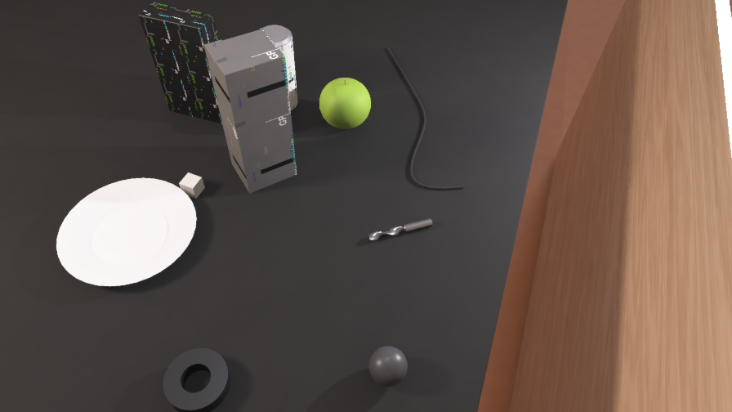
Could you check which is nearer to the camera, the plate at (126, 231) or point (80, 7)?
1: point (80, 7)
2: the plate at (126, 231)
2: the plate at (126, 231)
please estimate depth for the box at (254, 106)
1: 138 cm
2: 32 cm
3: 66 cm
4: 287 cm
3: 66 cm
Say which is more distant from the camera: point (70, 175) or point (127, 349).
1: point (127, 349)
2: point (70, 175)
2: point (70, 175)
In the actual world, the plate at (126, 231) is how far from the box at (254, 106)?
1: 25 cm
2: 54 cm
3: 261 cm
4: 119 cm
1: 25 cm
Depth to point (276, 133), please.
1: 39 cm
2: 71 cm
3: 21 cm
2: 71 cm
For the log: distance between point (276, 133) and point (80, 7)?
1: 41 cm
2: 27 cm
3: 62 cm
3: 62 cm
